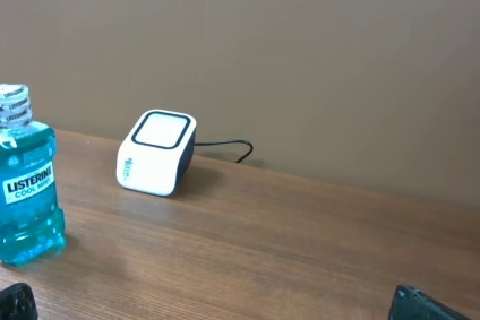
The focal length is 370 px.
Compute the distance between the fingertips and the mouthwash bottle. The mouthwash bottle is 0.293 metres away.
